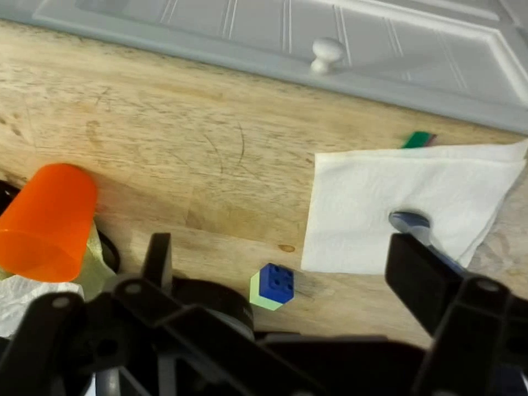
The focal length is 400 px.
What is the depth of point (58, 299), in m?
0.11
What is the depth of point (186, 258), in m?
0.45
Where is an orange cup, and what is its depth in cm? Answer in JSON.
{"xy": [43, 223], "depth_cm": 30.7}
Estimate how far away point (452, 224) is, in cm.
34.7
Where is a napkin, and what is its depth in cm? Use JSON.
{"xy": [362, 214], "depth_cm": 35.4}
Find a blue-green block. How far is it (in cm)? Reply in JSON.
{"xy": [274, 286], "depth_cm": 42.1}
